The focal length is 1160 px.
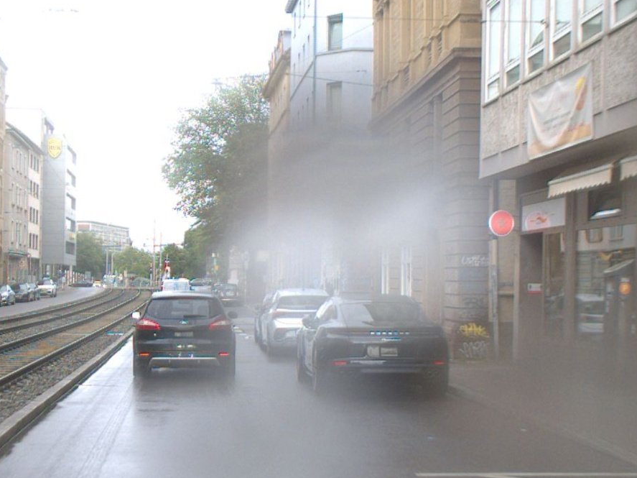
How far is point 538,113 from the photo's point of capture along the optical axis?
19.9 m

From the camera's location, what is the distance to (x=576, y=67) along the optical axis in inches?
719

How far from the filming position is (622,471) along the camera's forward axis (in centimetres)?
998

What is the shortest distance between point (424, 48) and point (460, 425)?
1837cm

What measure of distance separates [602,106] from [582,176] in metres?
1.74

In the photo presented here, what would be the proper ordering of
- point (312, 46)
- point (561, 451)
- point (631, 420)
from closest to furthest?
point (561, 451) < point (631, 420) < point (312, 46)

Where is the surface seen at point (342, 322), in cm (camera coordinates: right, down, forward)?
(32, 112, 1628)

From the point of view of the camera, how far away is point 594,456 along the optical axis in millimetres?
10958

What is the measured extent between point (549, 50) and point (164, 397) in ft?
28.0

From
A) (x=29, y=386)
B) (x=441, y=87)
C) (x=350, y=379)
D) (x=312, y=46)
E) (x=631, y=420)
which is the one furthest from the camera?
(x=312, y=46)

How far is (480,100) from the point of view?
26.5 meters

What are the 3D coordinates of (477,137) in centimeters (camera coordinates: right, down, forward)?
(352, -216, 2646)

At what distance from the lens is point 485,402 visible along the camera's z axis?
15.5m

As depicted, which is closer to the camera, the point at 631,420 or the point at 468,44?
the point at 631,420

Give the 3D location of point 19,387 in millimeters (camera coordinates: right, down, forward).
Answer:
(-4567, 2150, 17324)

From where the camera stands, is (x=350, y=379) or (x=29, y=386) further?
(x=29, y=386)

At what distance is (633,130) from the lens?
16518 millimetres

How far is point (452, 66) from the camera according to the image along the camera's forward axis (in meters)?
27.4

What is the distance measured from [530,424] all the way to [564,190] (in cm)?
696

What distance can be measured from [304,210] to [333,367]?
4506 centimetres

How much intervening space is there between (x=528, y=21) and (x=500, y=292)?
7260 millimetres

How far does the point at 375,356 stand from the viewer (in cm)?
1628
